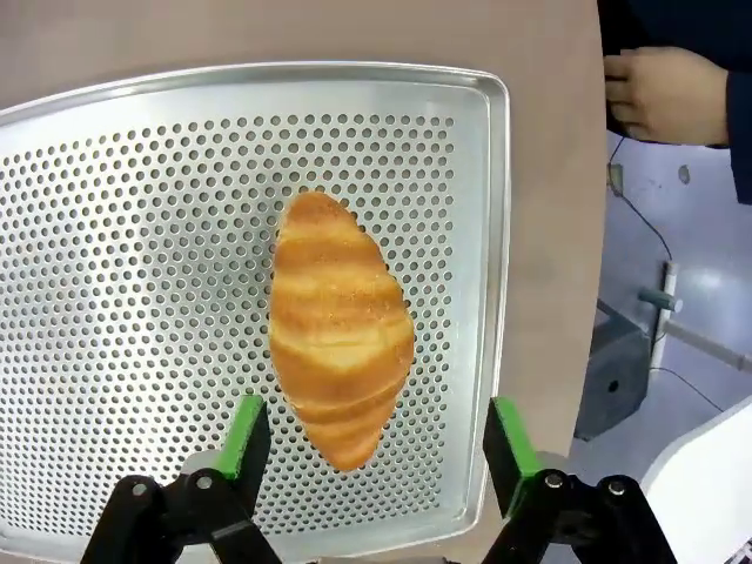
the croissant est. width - 0.07m.
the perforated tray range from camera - 0.18m.
